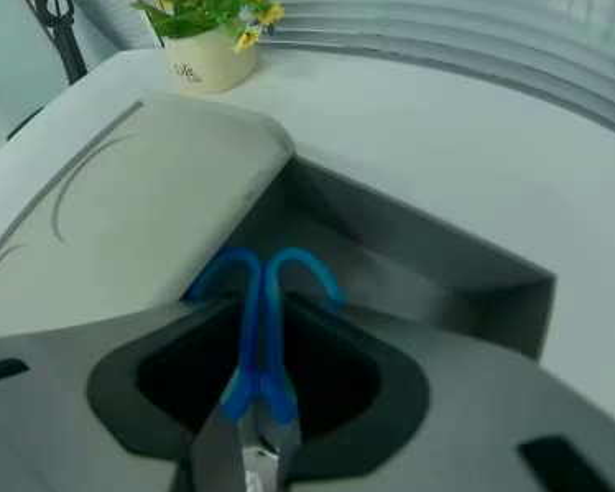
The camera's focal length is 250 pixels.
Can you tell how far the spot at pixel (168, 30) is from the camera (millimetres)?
about 167 mm

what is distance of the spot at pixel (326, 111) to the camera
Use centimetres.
about 20.5 cm

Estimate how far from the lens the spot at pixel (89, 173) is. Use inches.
about 4.3 in

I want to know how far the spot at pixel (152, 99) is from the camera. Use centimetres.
about 13.3 cm

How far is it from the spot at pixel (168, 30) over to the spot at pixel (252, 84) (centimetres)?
about 11.4 cm

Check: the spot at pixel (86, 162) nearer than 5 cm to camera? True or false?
false

